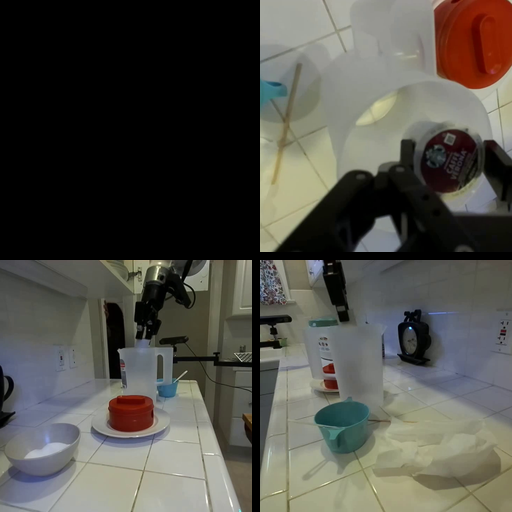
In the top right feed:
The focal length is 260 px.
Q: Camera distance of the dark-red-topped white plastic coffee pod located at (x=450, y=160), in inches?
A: 6.1 inches
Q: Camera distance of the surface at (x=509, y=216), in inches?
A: 3.7 inches
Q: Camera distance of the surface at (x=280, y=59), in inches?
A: 12.7 inches
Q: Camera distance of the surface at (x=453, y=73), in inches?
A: 12.0 inches
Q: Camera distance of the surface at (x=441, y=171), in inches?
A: 6.1 inches
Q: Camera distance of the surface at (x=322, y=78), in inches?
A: 13.6 inches
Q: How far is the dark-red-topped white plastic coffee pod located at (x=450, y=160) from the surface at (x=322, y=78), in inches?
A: 9.5 inches
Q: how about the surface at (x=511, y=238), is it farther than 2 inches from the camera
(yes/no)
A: yes
